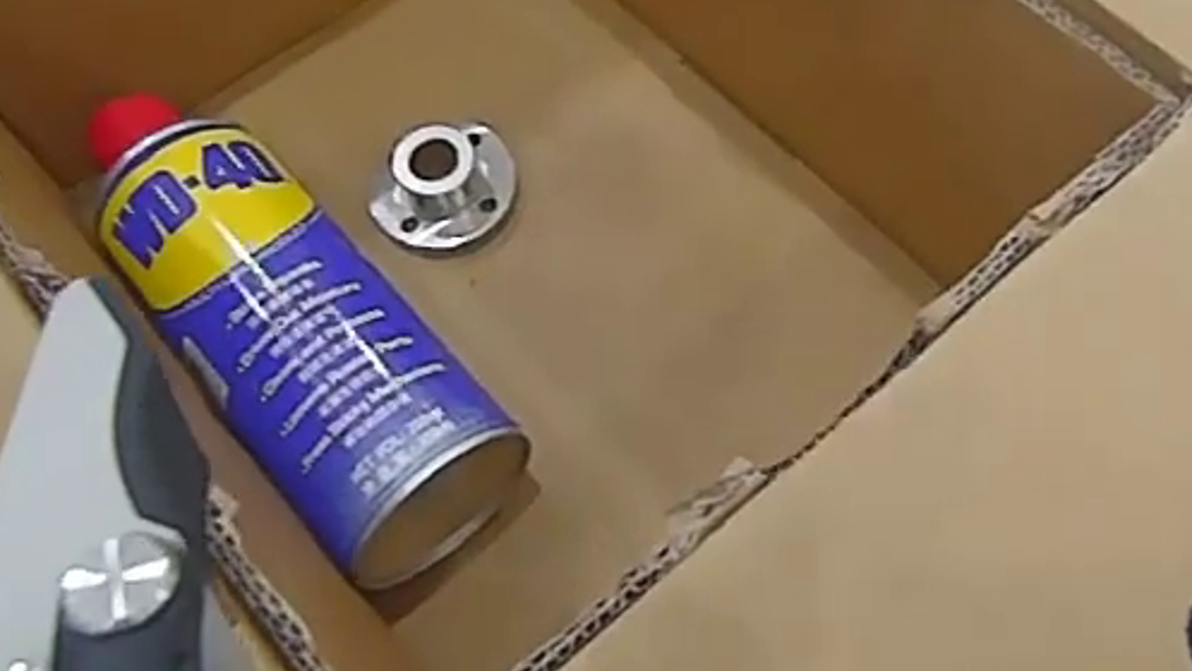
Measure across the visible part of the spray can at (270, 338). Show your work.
Real span ≈ 6.0 cm
Opposite edges: (206, 392), (367, 260)
Span in the image = √((367 − 206)² + (392 − 260)²) = 208 px
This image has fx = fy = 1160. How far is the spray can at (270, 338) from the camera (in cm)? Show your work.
Distance = focal length × real span / span in the image = 1160 × 6.0 / 208 = 33.5 cm
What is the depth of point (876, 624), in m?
0.217
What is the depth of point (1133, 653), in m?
0.216
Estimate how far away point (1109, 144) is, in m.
0.298
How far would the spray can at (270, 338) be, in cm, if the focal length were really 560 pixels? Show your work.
Distance = focal length × real span / span in the image = 560 × 6.0 / 208 = 16.2 cm
